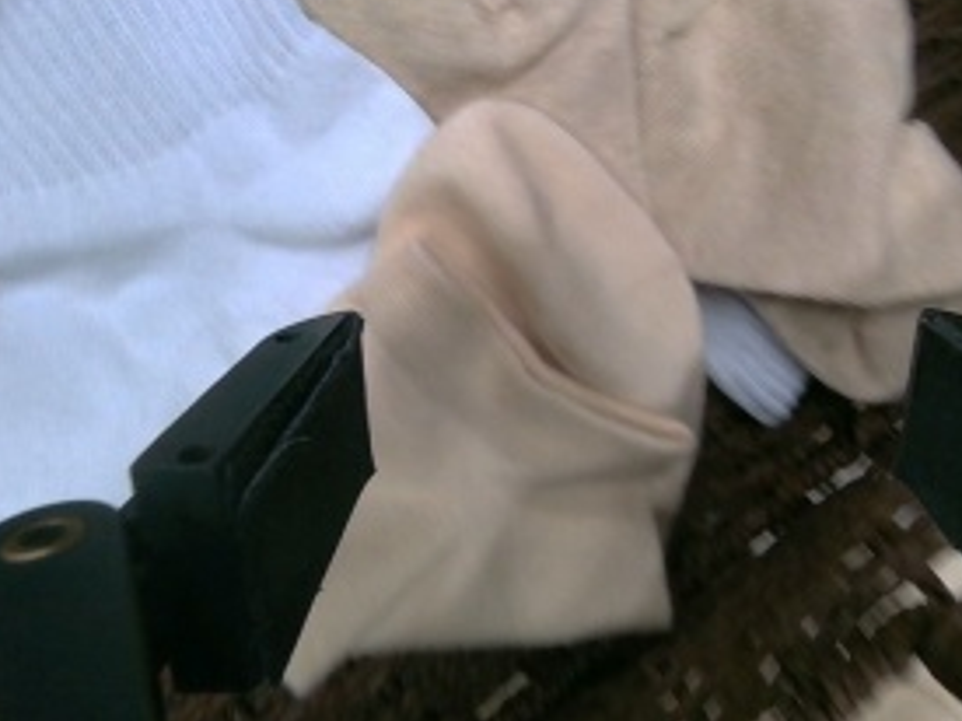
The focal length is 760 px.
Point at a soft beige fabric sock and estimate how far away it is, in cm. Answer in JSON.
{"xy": [519, 299], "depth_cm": 14.5}
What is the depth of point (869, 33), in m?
0.151
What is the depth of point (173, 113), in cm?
13.4
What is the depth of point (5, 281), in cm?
13.9
